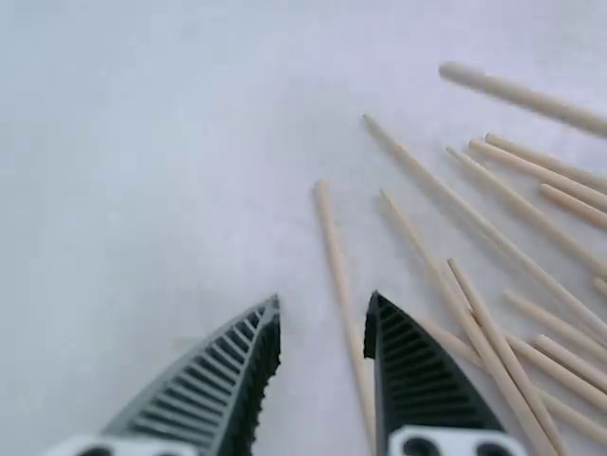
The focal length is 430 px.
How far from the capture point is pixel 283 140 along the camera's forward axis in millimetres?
214

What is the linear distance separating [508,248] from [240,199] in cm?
11.8

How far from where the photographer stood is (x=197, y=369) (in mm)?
98

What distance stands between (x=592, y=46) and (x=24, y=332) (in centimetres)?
29.9

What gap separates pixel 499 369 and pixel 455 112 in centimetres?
11.5

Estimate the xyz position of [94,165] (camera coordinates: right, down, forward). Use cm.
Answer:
(-10.5, -3.0, 22.8)

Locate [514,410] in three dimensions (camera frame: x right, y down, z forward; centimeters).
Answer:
(7.6, 6.5, 15.0)

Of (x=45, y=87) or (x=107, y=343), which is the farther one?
(x=45, y=87)

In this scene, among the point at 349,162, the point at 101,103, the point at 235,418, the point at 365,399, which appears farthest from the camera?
the point at 101,103

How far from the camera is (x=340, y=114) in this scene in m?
0.214

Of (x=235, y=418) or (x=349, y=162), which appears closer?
(x=235, y=418)

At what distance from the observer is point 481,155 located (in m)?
0.194

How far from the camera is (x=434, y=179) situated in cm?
19.0

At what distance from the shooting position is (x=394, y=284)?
7.02 inches

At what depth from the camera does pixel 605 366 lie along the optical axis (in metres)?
0.154

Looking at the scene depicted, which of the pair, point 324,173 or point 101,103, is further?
point 101,103

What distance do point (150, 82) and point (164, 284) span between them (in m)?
0.119

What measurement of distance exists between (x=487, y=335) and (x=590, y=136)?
0.102 m

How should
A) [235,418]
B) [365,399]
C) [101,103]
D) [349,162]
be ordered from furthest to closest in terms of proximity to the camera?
1. [101,103]
2. [349,162]
3. [365,399]
4. [235,418]

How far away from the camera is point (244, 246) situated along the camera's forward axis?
7.72 inches

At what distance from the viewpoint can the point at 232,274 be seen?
192 mm

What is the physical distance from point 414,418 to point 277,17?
0.222 metres

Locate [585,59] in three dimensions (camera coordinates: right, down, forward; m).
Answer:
(0.137, -0.077, 0.202)
